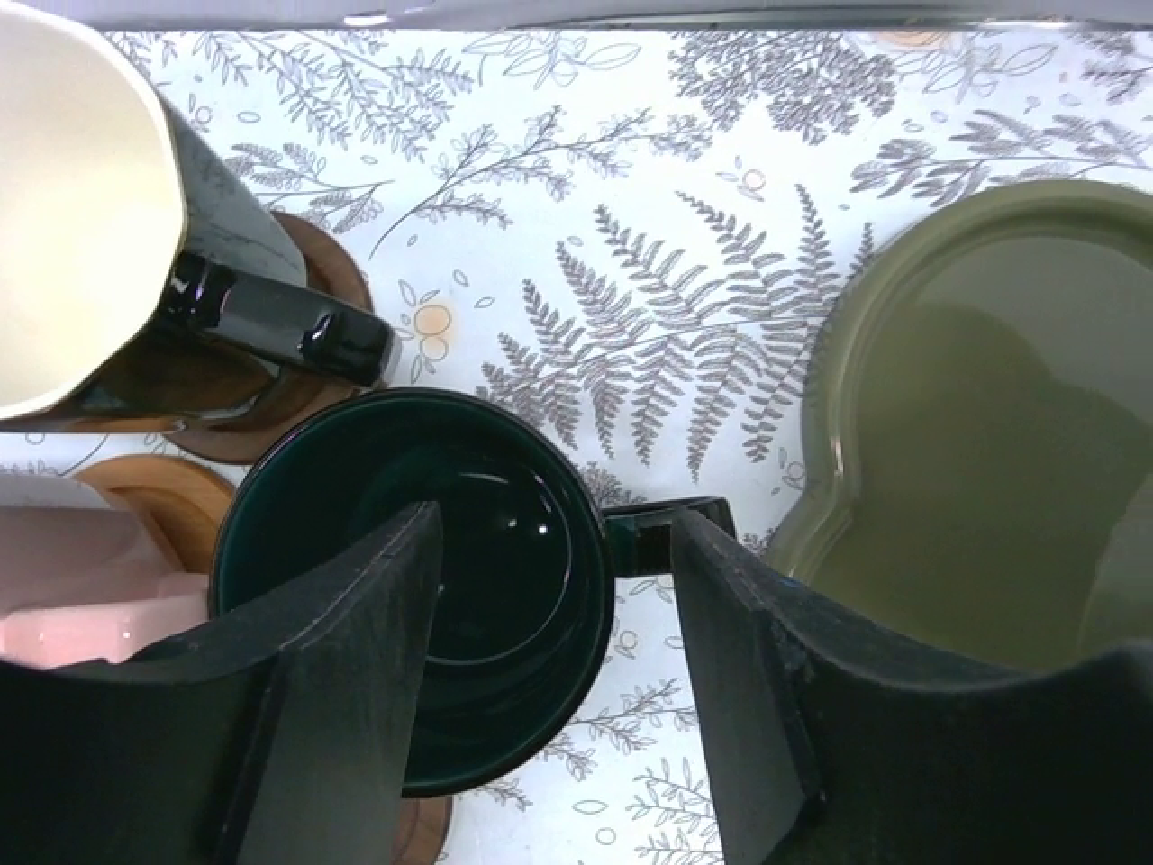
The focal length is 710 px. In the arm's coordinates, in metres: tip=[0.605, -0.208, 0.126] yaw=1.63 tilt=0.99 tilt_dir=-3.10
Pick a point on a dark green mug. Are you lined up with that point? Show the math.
Dark green mug: pixel (505, 568)
Where the gripper would land, going straight down: (555, 523)
Gap right in the picture ~ -0.013 m
Gap up in the picture ~ -0.012 m
Picture right, in the arm's axes = (cos(yaw), sin(yaw)) = (cos(1.63), sin(1.63)) = (-0.059, 0.998)
Picture up, in the arm's axes = (-sin(yaw), cos(yaw)) = (-0.998, -0.059)
Move = gap right * picture right + gap up * picture up = -0.013 * (-0.059, 0.998) + (-0.012) * (-0.998, -0.059) = (0.013, -0.012) m
Goal = tip + move = (0.605, -0.208) + (0.013, -0.012) = (0.618, -0.220) m
Length of the move = sqrt(0.013**2 + (-0.012)**2) = 0.018 m
Lined up (within 0.02 m)? 0.018 < 0.02, so yes
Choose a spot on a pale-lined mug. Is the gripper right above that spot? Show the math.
Pale-lined mug: pixel (74, 199)
Where the gripper would land, going straight down: (555, 523)
Gap right in the picture ~ -0.100 m
Gap up in the picture ~ 0.066 m
Picture right, in the arm's axes = (cos(yaw), sin(yaw)) = (cos(1.63), sin(1.63)) = (-0.059, 0.998)
Picture up, in the arm's axes = (-sin(yaw), cos(yaw)) = (-0.998, -0.059)
Move = gap right * picture right + gap up * picture up = -0.100 * (-0.059, 0.998) + 0.066 * (-0.998, -0.059) = (-0.060, -0.104) m
Goal = tip + move = (0.605, -0.208) + (-0.060, -0.104) = (0.545, -0.312) m
Length of the move = sqrt((-0.060)**2 + (-0.104)**2) = 0.120 m
Lined up (within 0.02 m)? 0.120 >= 0.02, so no
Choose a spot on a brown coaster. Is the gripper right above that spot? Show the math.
Brown coaster: pixel (435, 838)
Where the gripper would land, going straight down: (555, 523)
Gap right in the picture ~ -0.040 m
Gap up in the picture ~ -0.107 m
Picture right, in the arm's axes = (cos(yaw), sin(yaw)) = (cos(1.63), sin(1.63)) = (-0.059, 0.998)
Picture up, in the arm's axes = (-sin(yaw), cos(yaw)) = (-0.998, -0.059)
Move = gap right * picture right + gap up * picture up = -0.040 * (-0.059, 0.998) + (-0.107) * (-0.998, -0.059) = (0.109, -0.034) m
Goal = tip + move = (0.605, -0.208) + (0.109, -0.034) = (0.714, -0.242) m
Length of the move = sqrt(0.109**2 + (-0.034)**2) = 0.114 m
Lined up (within 0.02 m)? 0.114 >= 0.02, so no
